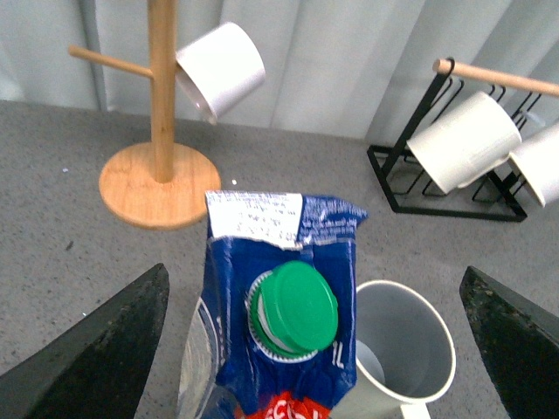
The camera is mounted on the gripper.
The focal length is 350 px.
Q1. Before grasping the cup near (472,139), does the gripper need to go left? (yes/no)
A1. no

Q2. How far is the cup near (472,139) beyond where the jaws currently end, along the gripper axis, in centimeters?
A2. 30.4 centimeters

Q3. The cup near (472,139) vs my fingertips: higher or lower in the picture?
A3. higher

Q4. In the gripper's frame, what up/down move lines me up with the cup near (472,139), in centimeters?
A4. down: 5.2 centimeters

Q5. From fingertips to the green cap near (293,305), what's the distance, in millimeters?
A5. 10 millimeters

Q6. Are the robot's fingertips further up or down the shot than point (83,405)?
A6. up

